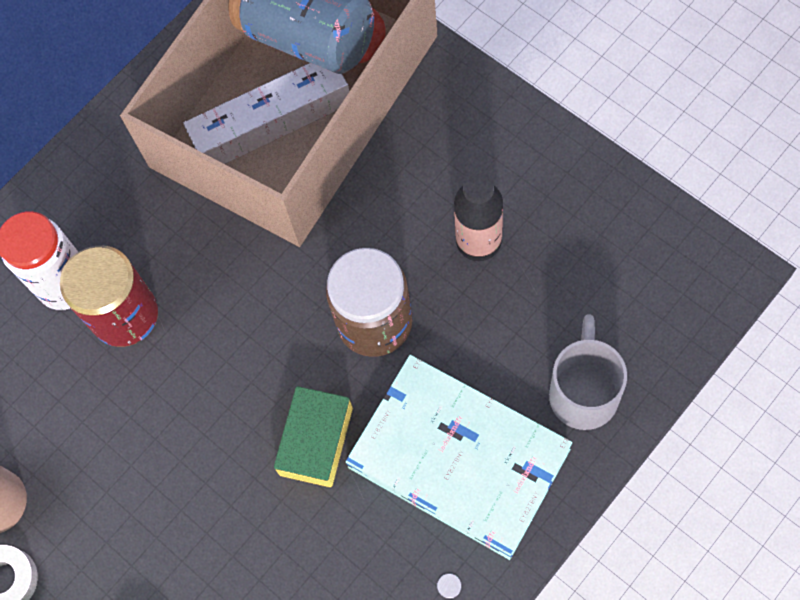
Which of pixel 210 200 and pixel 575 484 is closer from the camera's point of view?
pixel 575 484

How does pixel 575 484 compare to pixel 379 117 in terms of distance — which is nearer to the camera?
pixel 575 484

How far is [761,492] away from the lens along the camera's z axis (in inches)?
75.76

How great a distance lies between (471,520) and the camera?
120.7 cm

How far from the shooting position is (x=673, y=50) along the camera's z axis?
2200 millimetres

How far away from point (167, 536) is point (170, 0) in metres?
1.01

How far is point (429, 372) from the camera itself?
126.2 centimetres

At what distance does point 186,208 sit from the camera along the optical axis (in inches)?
54.13

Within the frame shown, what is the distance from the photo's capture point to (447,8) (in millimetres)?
2259

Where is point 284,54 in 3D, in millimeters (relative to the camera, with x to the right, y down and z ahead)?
(-133, -282, 1431)

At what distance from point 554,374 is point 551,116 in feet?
1.09

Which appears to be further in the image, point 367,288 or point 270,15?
point 270,15

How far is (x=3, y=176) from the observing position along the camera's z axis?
189.4 cm

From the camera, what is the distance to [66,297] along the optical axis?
4.028 feet

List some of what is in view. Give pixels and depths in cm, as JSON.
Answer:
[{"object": "can", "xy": [109, 296], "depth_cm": 122.5}, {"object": "mug", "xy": [587, 381], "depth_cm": 127.5}]

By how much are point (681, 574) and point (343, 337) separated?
0.87 meters

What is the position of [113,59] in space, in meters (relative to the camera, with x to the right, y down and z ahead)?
(-0.445, -0.373, 1.933)

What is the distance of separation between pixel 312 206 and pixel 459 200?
175 millimetres
